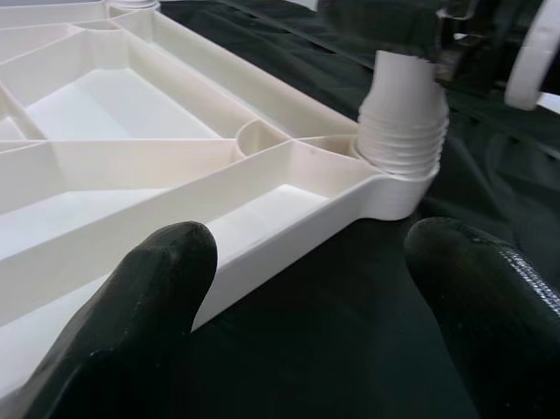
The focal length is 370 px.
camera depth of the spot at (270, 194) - 22.0cm
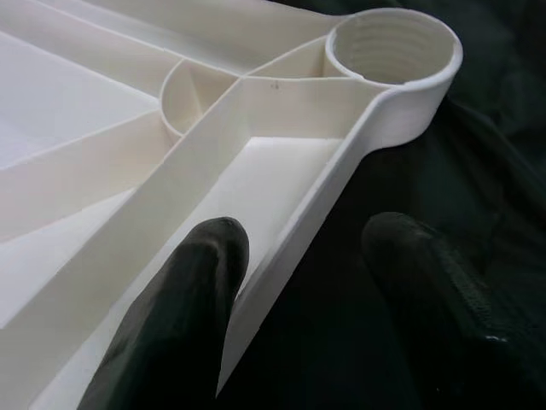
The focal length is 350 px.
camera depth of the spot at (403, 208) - 14.4cm
